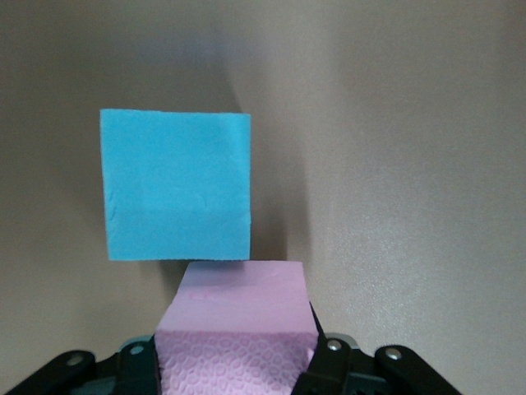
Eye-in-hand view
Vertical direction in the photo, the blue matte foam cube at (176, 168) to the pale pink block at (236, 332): down.
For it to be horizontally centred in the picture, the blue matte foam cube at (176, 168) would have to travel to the right.
